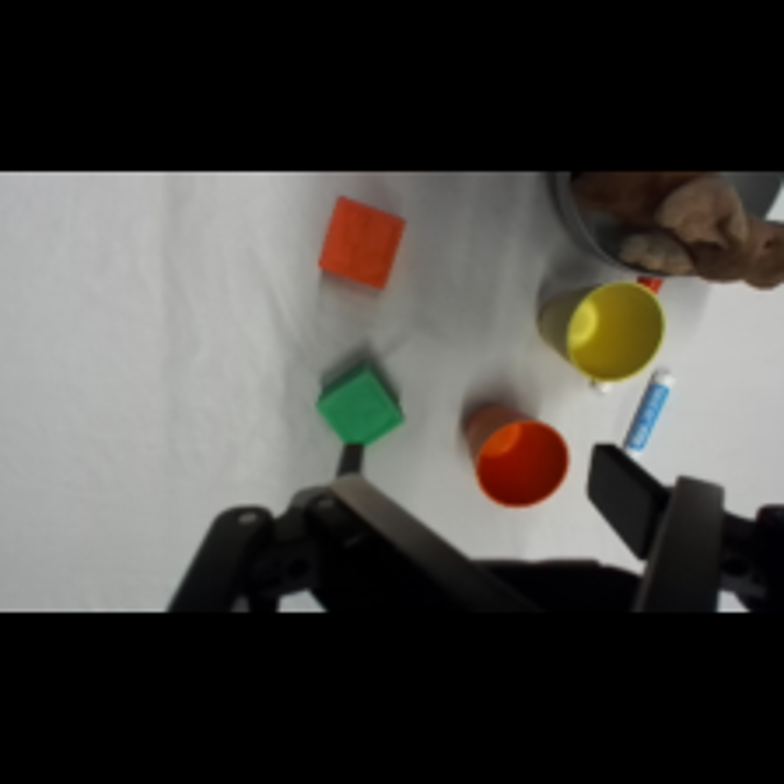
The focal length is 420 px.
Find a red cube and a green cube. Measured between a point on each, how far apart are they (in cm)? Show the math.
Red cube: at (362, 243), depth ≈ 33.3 cm
Green cube: at (358, 404), depth ≈ 36.5 cm
Gap in the image plane ≈ 12.8 cm
Depth gap = 36.5 − 33.3 = 3.2 cm
Total distance = √(gap in the image plane² + depth gap²) = √(12.8² + 3.2²) = 13.2 cm
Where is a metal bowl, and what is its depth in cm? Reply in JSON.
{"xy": [575, 225], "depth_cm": 34.6}
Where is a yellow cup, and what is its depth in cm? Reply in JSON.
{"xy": [610, 330], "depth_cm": 39.5}
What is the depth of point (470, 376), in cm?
42.0
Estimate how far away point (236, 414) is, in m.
0.411
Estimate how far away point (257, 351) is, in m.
0.397
